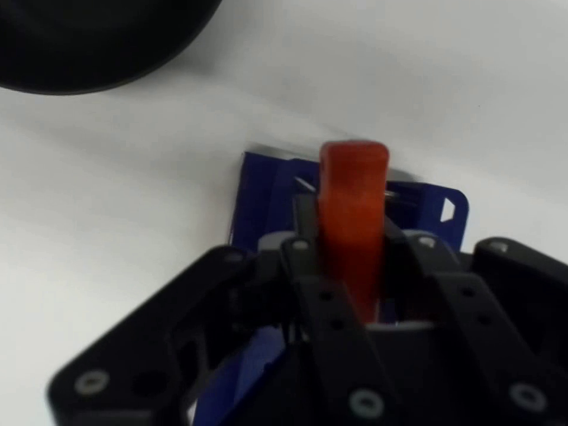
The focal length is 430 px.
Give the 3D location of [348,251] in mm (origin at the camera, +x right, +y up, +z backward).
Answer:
(20, -12, -137)

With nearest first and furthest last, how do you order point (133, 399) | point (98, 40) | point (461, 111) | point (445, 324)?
point (133, 399) → point (445, 324) → point (98, 40) → point (461, 111)

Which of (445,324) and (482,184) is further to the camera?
(482,184)

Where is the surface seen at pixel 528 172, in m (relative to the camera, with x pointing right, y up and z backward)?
(0.186, 0.031, -0.337)

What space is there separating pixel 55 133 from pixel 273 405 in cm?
29.6

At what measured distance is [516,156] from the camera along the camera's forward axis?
33.6 centimetres

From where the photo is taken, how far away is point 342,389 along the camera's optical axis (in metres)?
0.071

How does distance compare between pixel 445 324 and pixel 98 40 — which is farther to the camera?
pixel 98 40

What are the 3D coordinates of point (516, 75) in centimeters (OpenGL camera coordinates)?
(17.6, 10.4, -33.3)

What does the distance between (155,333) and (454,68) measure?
0.314m

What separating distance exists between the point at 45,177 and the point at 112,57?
99mm

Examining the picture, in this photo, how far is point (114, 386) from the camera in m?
0.076

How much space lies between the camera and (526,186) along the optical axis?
33.7 centimetres

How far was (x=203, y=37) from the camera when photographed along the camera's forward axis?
12.34 inches

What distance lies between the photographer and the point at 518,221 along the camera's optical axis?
33.7 centimetres

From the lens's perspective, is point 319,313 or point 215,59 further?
point 215,59

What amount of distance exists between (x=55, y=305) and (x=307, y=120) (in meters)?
0.228

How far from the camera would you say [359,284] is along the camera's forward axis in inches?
5.45

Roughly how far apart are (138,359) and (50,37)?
286 millimetres

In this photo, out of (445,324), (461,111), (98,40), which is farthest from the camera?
(461,111)

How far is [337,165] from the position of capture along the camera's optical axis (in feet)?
0.438

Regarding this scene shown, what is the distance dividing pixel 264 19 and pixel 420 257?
25.3cm

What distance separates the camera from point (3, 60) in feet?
0.875
